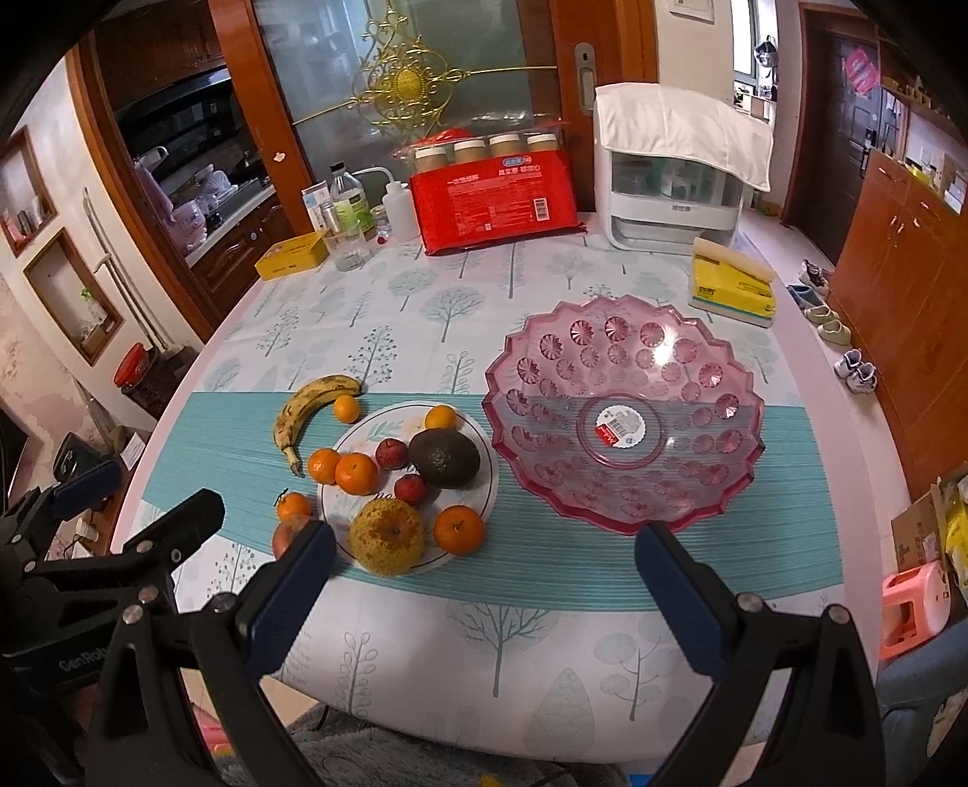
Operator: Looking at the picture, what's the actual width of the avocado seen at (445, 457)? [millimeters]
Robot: Somewhere near 67 mm.
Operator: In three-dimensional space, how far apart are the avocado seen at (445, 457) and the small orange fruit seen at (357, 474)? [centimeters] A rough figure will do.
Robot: Somewhere around 10 cm.
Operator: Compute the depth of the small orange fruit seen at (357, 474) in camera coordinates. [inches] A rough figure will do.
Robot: I'd say 14 in.
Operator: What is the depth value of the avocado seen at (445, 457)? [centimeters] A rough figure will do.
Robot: 33 cm from the camera.
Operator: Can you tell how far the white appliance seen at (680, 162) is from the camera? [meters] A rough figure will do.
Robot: 0.41 m, roughly.
